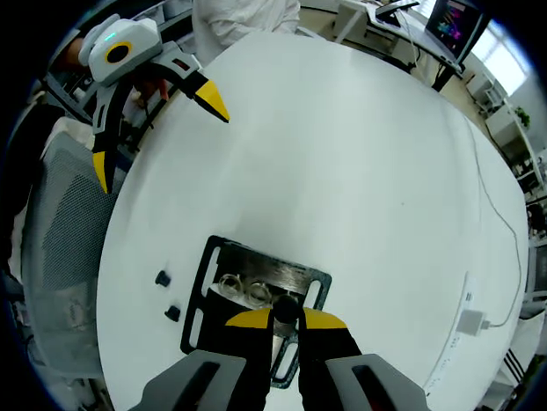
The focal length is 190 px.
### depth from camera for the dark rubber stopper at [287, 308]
roughly 10.9 cm

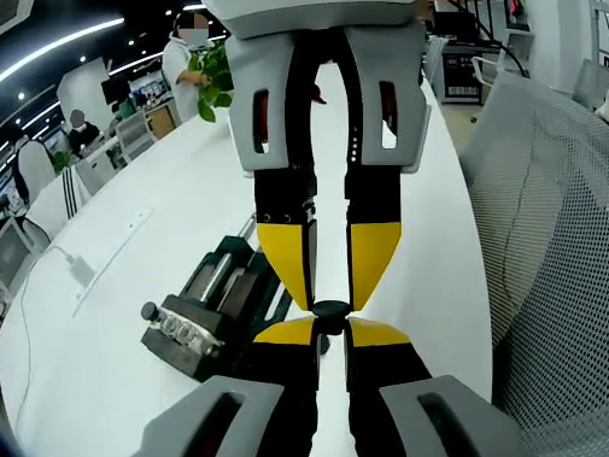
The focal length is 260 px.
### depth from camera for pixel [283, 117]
roughly 9.5 cm

